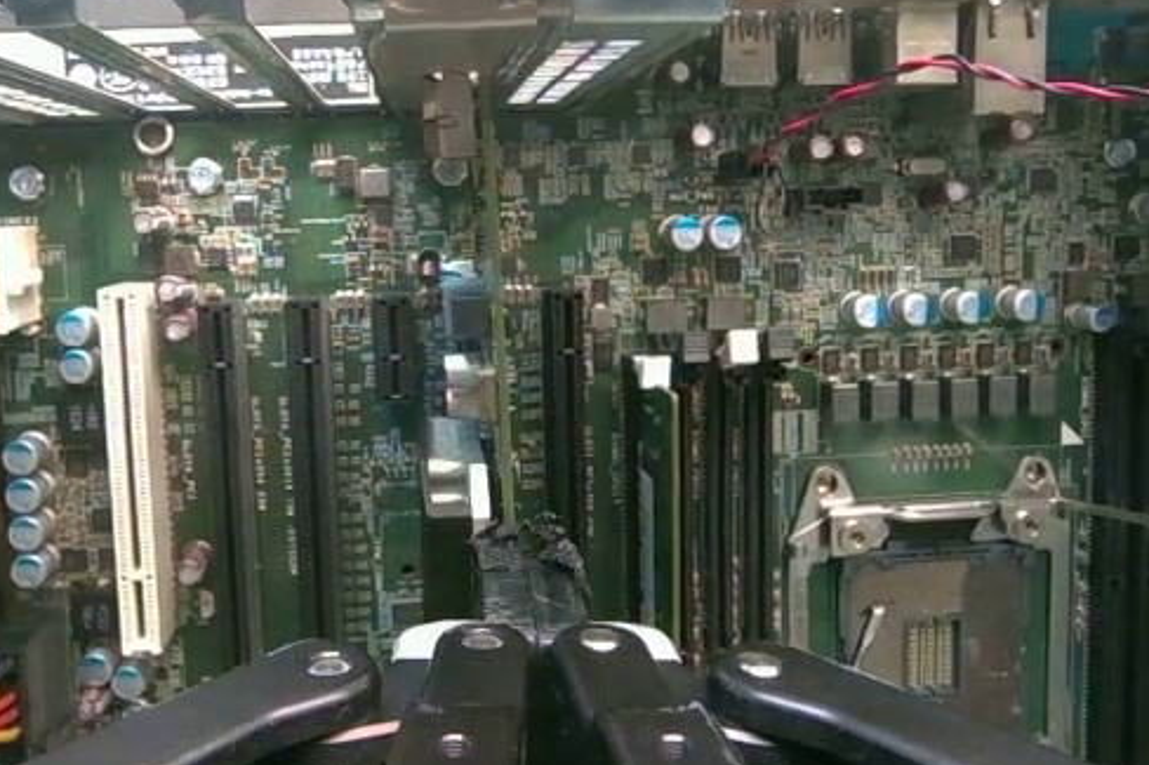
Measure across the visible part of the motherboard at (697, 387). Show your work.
Physical size ≈ 27.2 cm
Edges: (5, 365), (1090, 401)
Size in the image = √((1090 − 5)² + (401 − 365)²) = 1086 px
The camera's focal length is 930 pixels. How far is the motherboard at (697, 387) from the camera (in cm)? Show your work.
Depth = focal length × physical size / size in the image = 930 × 27.2 / 1086 = 23.3 cm
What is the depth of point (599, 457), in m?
0.23
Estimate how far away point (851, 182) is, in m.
0.23
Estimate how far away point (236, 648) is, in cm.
22.8
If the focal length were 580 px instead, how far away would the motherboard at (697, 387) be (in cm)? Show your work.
Depth = focal length × physical size / size in the image = 580 × 27.2 / 1086 = 14.5 cm
